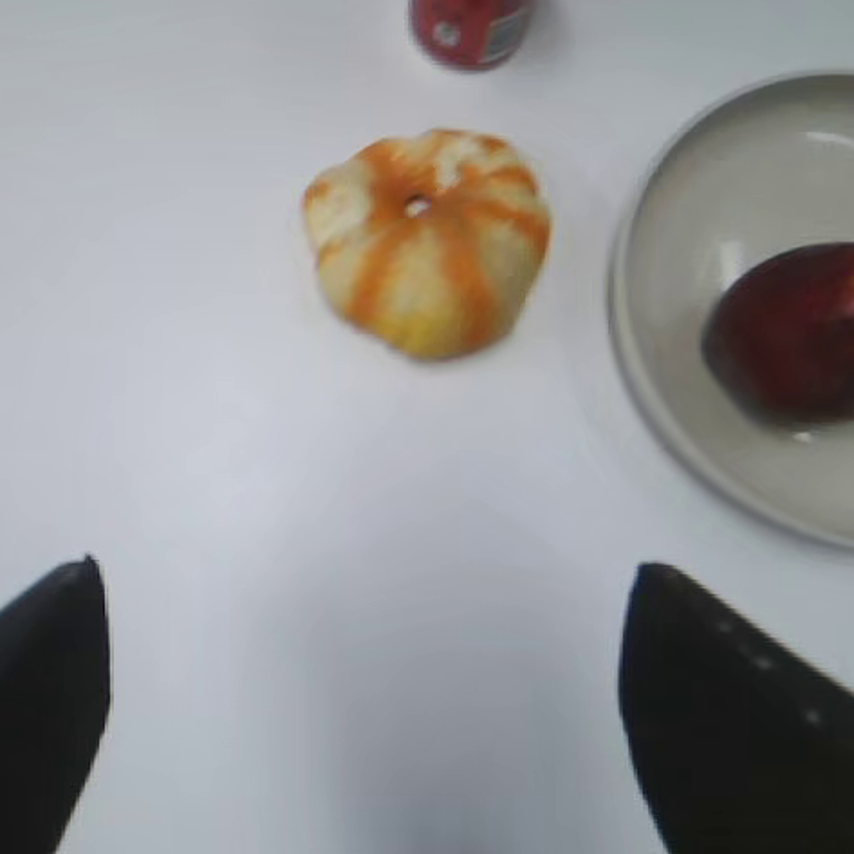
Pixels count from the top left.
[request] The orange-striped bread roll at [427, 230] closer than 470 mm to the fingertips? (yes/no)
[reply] yes
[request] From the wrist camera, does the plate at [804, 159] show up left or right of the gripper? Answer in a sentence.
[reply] To center on the plate at [804, 159], the arm must translate right.
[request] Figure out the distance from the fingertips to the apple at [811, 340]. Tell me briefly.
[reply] The apple at [811, 340] sits 26 cm from the gripper's fingertips.
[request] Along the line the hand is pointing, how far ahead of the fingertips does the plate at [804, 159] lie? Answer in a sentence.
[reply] Ignoring sideways offset, the plate at [804, 159] is ahead of the fingertips along the tool axis by 31 cm.
